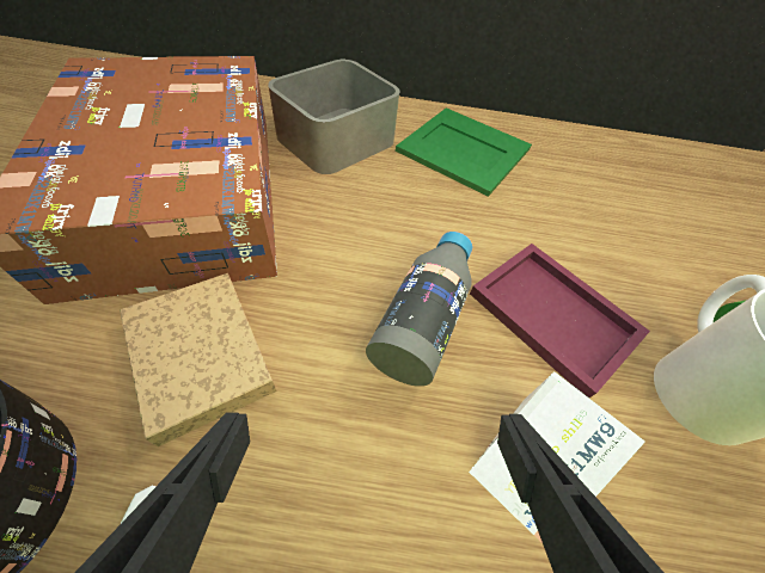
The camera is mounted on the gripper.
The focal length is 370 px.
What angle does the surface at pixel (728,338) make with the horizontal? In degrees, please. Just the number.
89
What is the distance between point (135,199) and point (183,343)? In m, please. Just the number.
0.108
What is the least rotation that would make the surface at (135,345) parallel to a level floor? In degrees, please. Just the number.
0
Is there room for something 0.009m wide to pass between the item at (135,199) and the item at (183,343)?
no
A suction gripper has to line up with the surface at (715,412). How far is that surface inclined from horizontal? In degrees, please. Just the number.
89
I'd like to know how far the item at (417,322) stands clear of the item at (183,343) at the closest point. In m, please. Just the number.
0.067
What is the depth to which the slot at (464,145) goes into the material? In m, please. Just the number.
0.003
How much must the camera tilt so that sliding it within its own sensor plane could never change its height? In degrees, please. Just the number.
37
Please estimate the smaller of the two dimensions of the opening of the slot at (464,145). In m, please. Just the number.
0.051
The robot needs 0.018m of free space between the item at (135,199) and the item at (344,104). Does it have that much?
no
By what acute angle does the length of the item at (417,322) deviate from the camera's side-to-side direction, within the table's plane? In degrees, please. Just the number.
65
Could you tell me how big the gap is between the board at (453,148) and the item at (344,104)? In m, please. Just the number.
0.009
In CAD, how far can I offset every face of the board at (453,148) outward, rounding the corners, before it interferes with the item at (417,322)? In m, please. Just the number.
0.115
